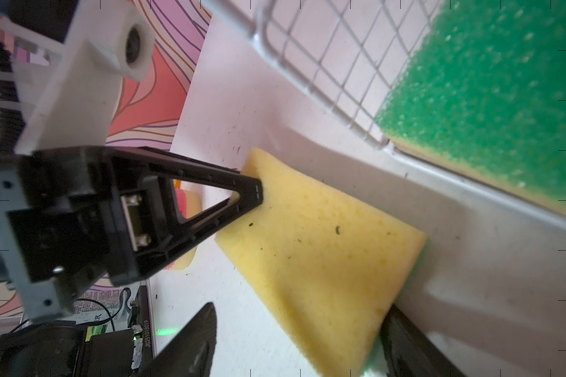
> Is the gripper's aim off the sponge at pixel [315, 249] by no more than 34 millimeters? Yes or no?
yes
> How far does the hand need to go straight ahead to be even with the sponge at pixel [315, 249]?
about 28 millimeters
